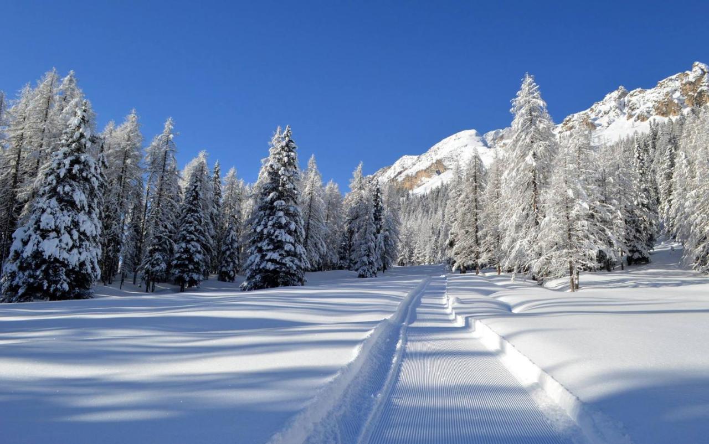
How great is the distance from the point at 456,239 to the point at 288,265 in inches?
1026

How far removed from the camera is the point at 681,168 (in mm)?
30344

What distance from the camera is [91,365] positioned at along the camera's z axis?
173 inches

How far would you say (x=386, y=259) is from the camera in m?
49.6

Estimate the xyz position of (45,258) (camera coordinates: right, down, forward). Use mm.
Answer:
(-15888, 1892, 17094)

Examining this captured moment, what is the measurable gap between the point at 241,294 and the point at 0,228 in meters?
18.2

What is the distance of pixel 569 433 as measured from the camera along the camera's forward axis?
367 centimetres

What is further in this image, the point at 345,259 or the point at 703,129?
the point at 345,259

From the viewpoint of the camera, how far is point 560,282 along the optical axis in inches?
945

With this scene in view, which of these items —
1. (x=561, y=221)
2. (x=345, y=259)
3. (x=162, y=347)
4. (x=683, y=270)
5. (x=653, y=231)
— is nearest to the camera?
(x=162, y=347)

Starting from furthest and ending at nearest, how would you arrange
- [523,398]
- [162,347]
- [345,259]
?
[345,259], [162,347], [523,398]

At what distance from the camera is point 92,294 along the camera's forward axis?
18625 mm

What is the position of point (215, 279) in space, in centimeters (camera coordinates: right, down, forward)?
(-1558, 650, 3738)

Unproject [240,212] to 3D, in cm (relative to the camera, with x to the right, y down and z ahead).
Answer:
(-1587, -135, 4641)

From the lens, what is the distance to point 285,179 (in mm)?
24203

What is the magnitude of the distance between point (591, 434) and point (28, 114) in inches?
1203

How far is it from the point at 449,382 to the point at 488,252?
115ft

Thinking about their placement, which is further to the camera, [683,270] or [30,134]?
[683,270]

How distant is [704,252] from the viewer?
2330 cm

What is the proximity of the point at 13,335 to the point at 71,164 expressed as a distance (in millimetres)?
16301

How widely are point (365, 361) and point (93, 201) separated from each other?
20780mm

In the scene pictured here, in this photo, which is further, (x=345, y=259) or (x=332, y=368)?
(x=345, y=259)

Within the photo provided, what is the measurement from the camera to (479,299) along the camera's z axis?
16969 millimetres
